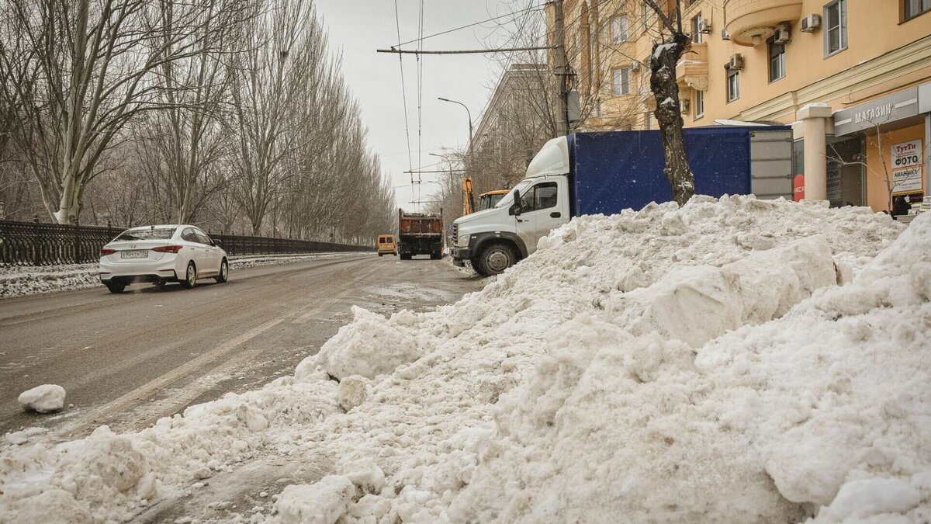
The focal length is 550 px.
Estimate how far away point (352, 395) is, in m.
3.303
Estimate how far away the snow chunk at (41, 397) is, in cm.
353.5
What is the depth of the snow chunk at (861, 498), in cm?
135.7
